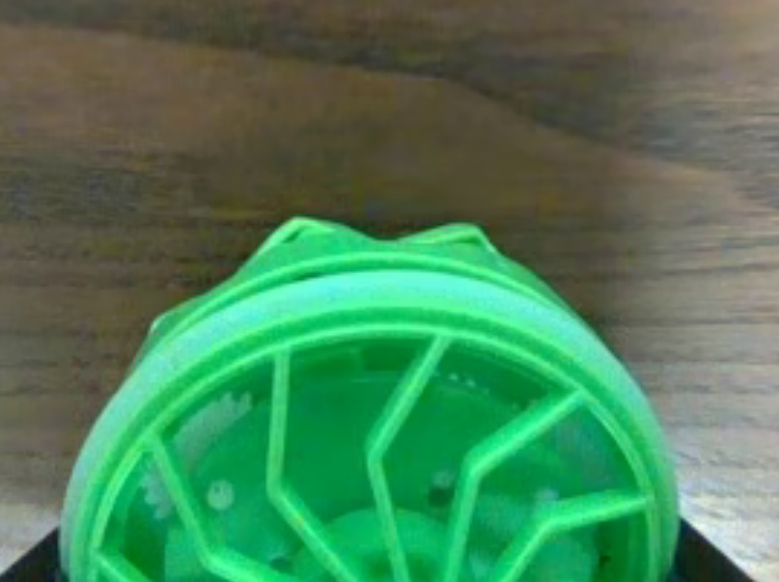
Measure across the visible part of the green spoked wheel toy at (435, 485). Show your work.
True span: about 4.9 cm
Endpoints: (70, 485), (673, 485)
Span in pixels = 673 - 70 = 603 px
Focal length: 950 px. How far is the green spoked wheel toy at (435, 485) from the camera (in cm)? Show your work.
Distance from the camera = focal length * true span / span in pixels = 950 * 4.9 / 603 = 7.7 cm
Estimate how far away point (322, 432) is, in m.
0.074
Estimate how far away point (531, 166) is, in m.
0.097
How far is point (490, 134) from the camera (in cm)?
9.6
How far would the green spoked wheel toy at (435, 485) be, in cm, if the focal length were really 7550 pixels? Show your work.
Distance from the camera = focal length * true span / span in pixels = 7550 * 4.9 / 603 = 61.4 cm
